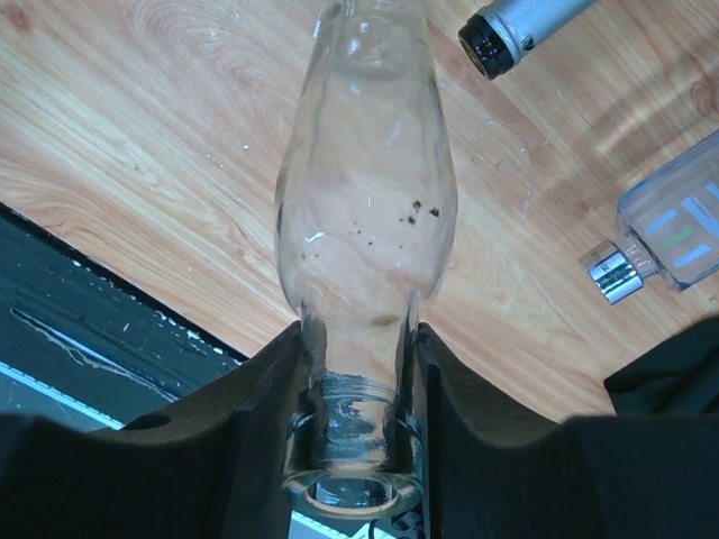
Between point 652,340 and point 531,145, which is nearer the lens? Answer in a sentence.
In the depth comparison of point 531,145 and point 652,340, the closer one is point 531,145.
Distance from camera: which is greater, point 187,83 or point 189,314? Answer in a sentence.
Of point 187,83 and point 189,314, the more remote from the camera is point 189,314.
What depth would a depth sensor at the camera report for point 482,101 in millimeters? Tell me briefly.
Point 482,101 lies at roughly 303 mm from the camera.
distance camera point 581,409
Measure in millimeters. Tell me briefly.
The camera depth at point 581,409 is 423 mm.
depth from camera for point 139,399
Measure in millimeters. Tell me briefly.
The range from the camera to point 139,399 is 411 mm.
